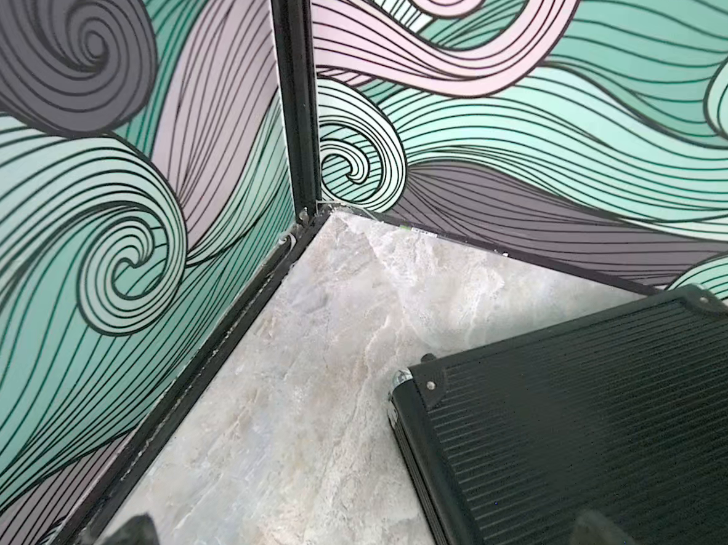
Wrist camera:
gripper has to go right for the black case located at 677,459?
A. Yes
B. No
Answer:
A
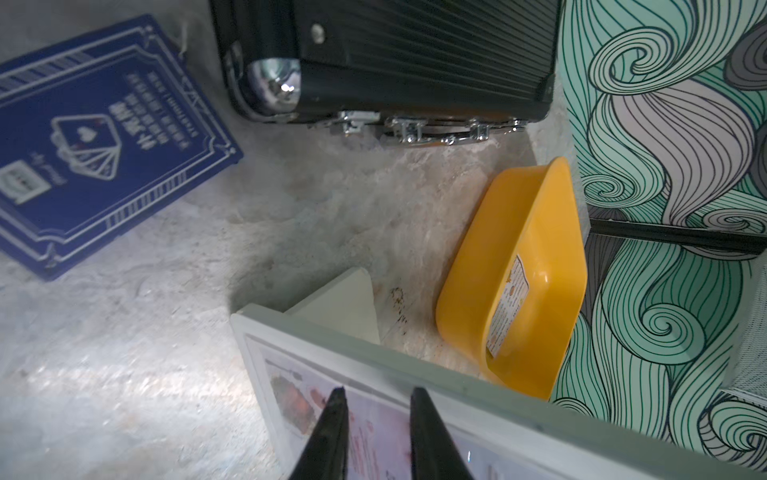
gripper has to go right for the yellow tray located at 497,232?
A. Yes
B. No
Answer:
A
